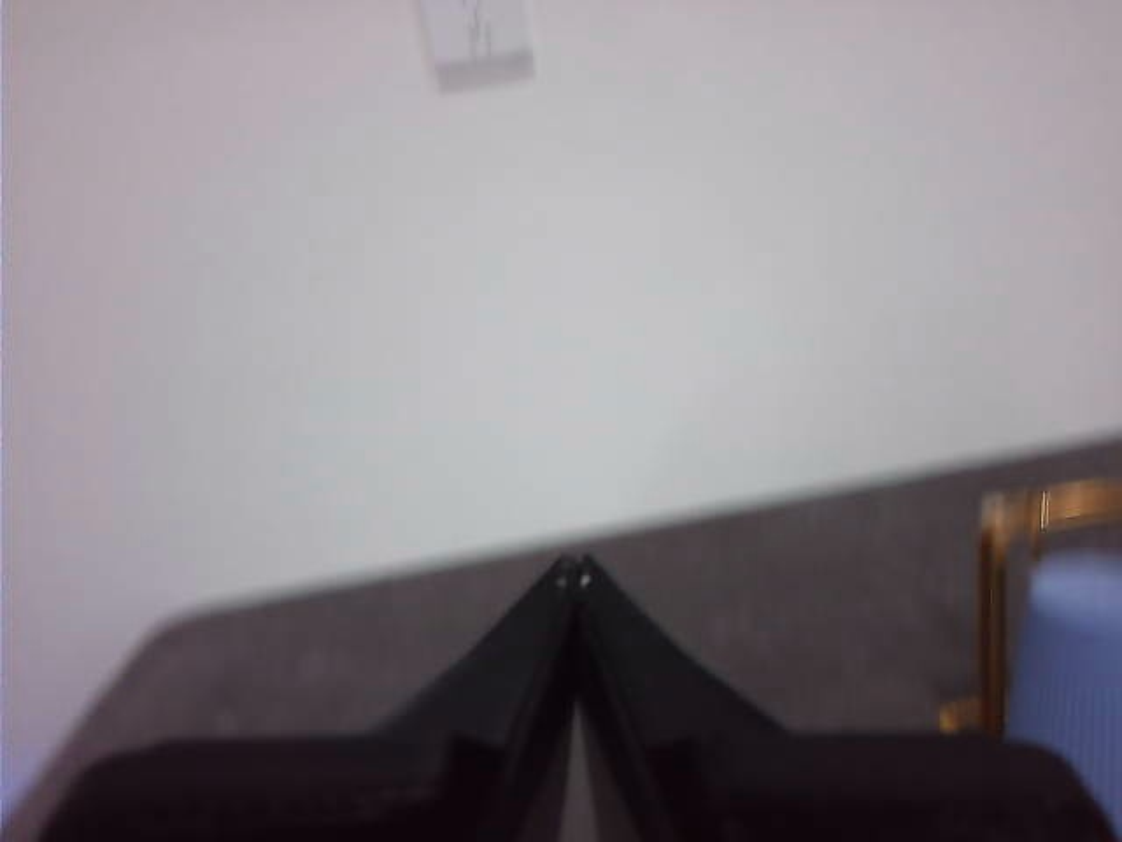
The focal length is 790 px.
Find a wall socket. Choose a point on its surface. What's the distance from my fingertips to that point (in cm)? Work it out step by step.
Where the fingertips would meet: at (573, 582), depth ≈ 13.3 cm
Wall socket: at (475, 37), depth ≈ 67.5 cm
Ahead = object depth - fingertip depth = 67.5 - 13.3 = 54.2 cm
Right of the fingertips ≈ -8.3 cm
Down from the fingertips ≈ -35.1 cm
Distance = √(ahead² + right² + down²) = √(54.2² + (-8.3)² + (-35.1)²) = 65.1 cm
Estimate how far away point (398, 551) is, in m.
0.811
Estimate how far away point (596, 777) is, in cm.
10.3
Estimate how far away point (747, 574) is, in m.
0.691
